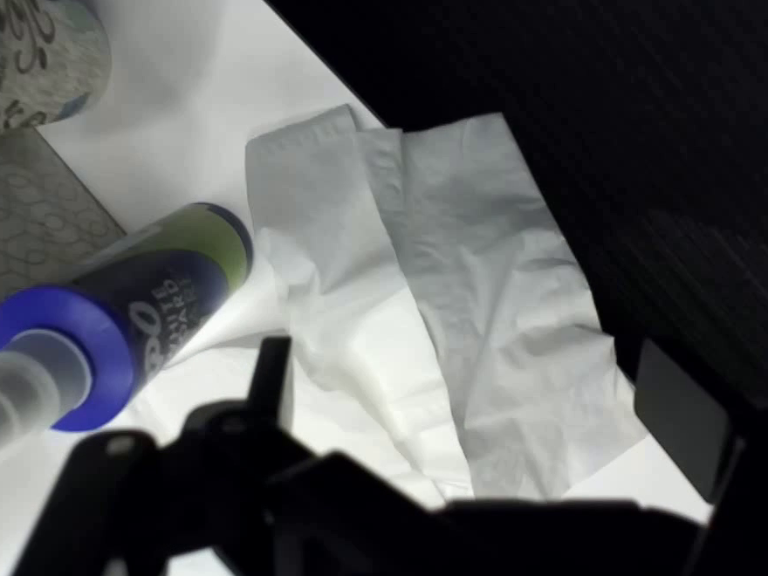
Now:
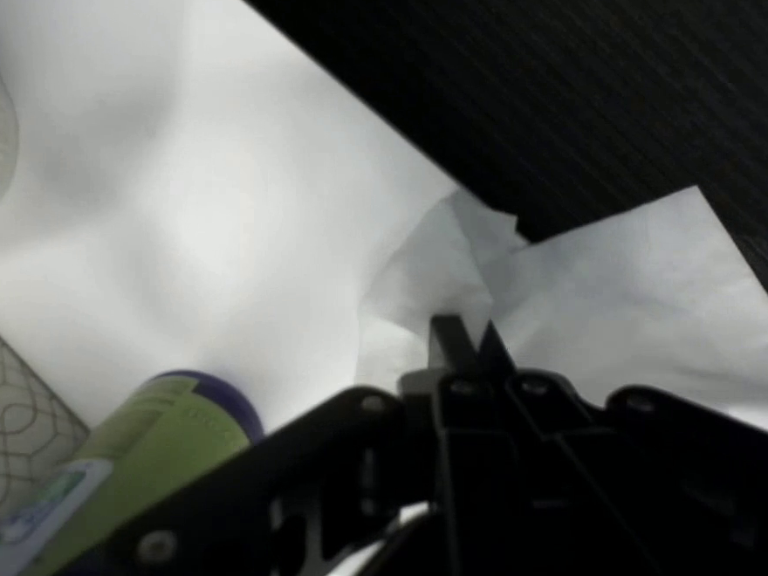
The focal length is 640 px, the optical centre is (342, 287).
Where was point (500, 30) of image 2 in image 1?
[485, 9]
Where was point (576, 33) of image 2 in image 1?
[551, 19]
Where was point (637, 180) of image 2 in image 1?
[589, 156]
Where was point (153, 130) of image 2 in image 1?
[189, 70]
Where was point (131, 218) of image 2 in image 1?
[171, 121]
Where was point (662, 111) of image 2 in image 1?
[617, 97]
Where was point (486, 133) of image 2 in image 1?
[463, 99]
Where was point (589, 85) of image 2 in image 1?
[557, 67]
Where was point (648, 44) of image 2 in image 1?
[611, 36]
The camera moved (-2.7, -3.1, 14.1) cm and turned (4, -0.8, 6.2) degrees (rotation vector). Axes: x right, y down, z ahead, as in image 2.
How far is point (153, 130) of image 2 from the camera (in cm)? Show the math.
Match in image 1: (189, 70)
Lens distortion: small
With the camera's turn undone = (189, 70) rotated by (-4, 0.8, -6.2) degrees = (182, 136)
Shift in x = 182 - 153 = 29 px
Pixels from centre = 182 - 342 = -160 px
Depth = (focal length * move right - pixels from centre * move ahead) / shift = (640 * (-2.7) - (-160) * 14.1) / 29 = (-1728 - (-2256)) / 29 = 528 / 29 = 18.2 cm
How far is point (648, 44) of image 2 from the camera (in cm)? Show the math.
Match in image 1: (611, 36)
Lens distortion: small
With the camera's turn undone = (611, 36) rotated by (-4, 0.8, -6.2) degrees = (589, 58)
Shift in x = 589 - 648 = -59 px
Pixels from centre = 589 - 342 = 247 px
Depth = (focal length * move right - pixels from centre * move ahead) / shift = (640 * (-2.7) - 247 * 14.1) / (-59) = (-1728 - 3482.7) / (-59) = -5210.7 / (-59) = 88.3 cm
